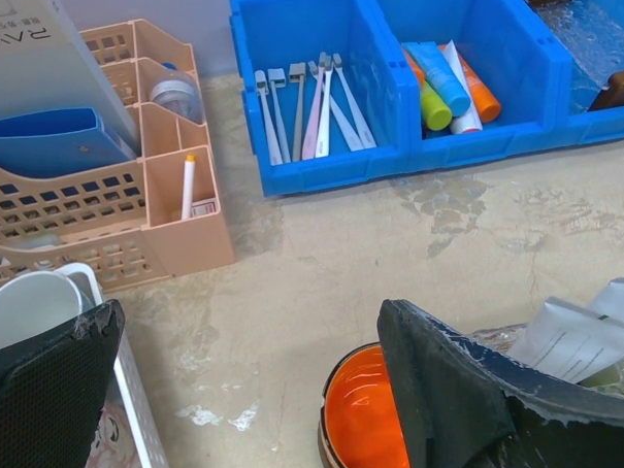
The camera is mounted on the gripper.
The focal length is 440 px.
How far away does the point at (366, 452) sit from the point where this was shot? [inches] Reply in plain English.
Somewhere near 12.8 in.

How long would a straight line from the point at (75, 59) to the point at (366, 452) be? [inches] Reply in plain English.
About 14.3 in.

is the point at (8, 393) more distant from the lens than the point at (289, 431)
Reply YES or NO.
NO

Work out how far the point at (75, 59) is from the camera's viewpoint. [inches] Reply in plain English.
Roughly 12.6 in from the viewpoint.

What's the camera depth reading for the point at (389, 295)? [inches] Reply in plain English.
The point at (389, 295) sits about 16.9 in away.

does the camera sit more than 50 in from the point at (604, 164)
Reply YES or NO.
NO

